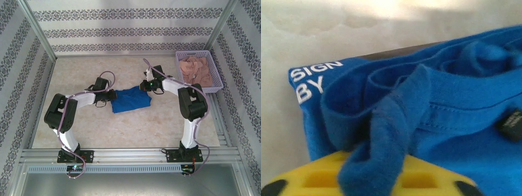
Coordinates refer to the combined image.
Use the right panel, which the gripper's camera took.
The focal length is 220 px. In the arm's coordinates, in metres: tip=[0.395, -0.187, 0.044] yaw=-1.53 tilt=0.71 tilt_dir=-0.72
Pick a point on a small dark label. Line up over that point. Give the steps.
Small dark label: pixel (517, 123)
Going straight down, the gripper lands at: (346, 145)
Error right in the picture ≈ 0.082 m
Error up in the picture ≈ 0.012 m
Picture right, in the arm's axes = (cos(yaw), sin(yaw)) = (cos(-1.53), sin(-1.53)) = (0.041, -0.999)
Picture up, in the arm's axes = (-sin(yaw), cos(yaw)) = (0.999, 0.041)
Move = error right × picture right + error up × picture up = 0.082 × (0.041, -0.999) + 0.012 × (0.999, 0.041) = (0.015, -0.081) m
New position = tip + move = (0.395, -0.187) + (0.015, -0.081) = (0.410, -0.268) m
Length of the move = √(0.015² + (-0.081)²) = 0.082 m
Lined up before moving (within 0.02 m)? 0.082 ≥ 0.02, so no
